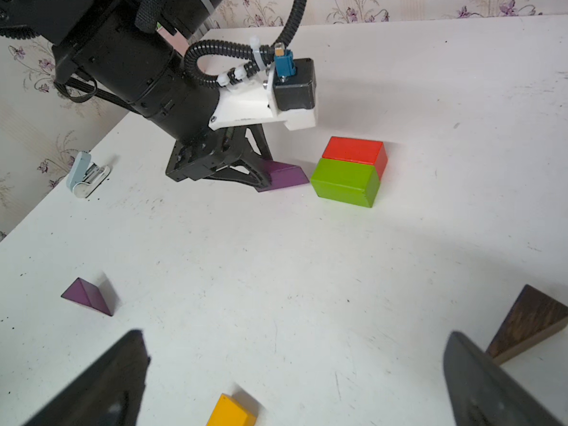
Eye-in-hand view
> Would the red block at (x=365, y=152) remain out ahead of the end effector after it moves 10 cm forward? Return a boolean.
True
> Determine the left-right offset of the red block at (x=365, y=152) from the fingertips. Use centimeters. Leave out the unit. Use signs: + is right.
7.6
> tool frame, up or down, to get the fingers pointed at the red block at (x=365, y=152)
down
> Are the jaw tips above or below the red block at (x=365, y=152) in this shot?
Below
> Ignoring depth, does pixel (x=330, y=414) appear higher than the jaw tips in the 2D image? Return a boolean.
False
